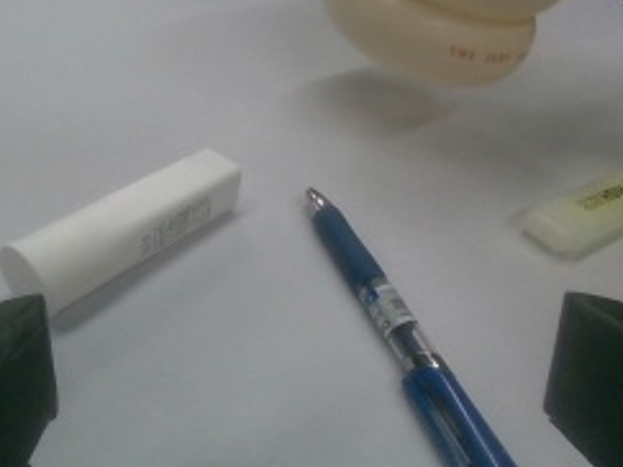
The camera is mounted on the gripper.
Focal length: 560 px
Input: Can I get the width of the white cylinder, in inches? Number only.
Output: 0.9
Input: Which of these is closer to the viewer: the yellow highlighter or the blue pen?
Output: blue pen
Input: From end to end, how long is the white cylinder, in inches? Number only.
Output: 3.5
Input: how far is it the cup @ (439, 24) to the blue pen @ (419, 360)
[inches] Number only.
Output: 5.4
